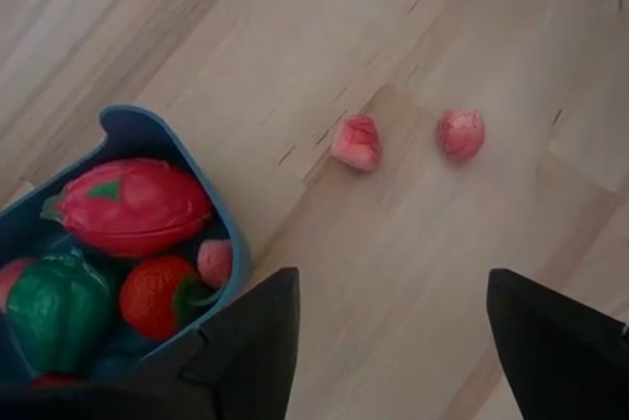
Imagine a barrier running down the left edge of the frame. Which would be nearer to it sideways, the green pepper at (60,311) or the strawberry at (157,300)?
Answer:
the green pepper
If the camera were level and pointing due south, would the pink-red fruit at (132,205) be toward the east or west?
Answer:
east
Camera's view: is rightward or leftward the way to push the green pepper at (60,311) so it ends up touching the strawberry at (157,300)?
Answer:
rightward
To push the pink-red fruit at (132,205) off the nearer of the photo's left and right edges, which side of it do I poke, left or right?
Answer:
right
Which is nearer to bumping into the bottom border of the picture: the strawberry at (157,300) or the pink-red fruit at (132,205)?
Answer:
the strawberry
If this photo were flipped upside down, would the strawberry at (157,300) appear above the pink-red fruit at (132,205)?
Answer:
yes
